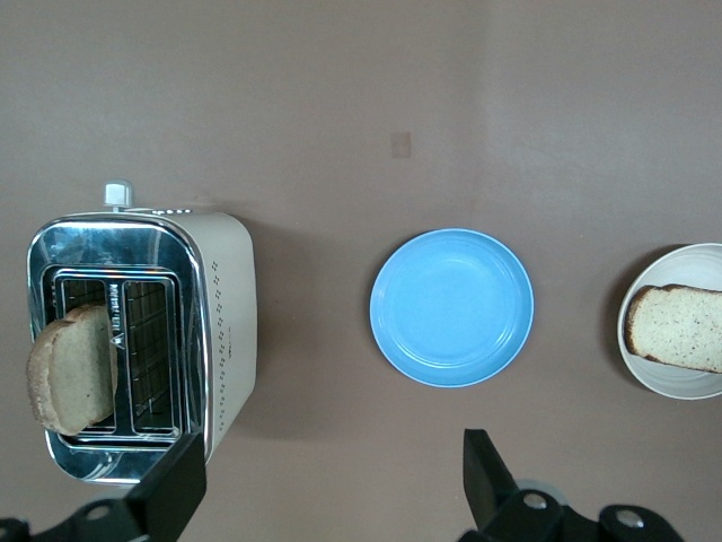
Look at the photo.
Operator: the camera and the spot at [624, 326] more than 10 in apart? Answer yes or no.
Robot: yes
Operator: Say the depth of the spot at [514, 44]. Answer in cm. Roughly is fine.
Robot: Approximately 50 cm.
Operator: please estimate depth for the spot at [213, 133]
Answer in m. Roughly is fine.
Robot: It's 0.52 m away.
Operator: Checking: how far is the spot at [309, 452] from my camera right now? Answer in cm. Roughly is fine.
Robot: Approximately 59 cm.
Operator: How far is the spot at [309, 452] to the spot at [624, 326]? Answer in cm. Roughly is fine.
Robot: The distance is about 44 cm.
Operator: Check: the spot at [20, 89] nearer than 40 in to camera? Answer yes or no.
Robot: yes
